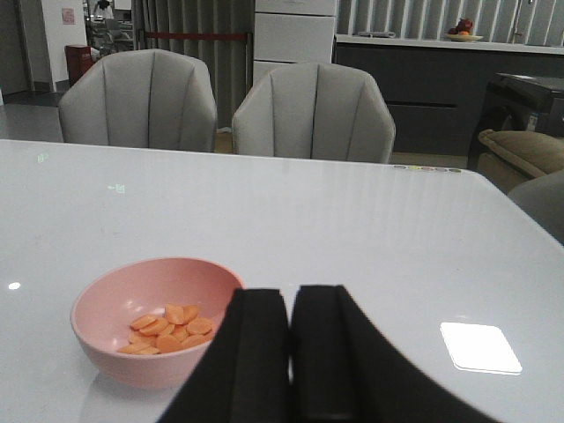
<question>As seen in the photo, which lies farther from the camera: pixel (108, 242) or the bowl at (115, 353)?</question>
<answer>pixel (108, 242)</answer>
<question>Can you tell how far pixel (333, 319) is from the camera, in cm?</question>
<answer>10.0</answer>
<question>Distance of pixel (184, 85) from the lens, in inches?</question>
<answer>49.9</answer>
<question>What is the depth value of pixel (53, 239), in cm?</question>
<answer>53.8</answer>
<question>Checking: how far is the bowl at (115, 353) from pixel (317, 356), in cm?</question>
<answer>24.1</answer>
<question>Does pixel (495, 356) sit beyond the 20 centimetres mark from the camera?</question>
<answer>yes</answer>
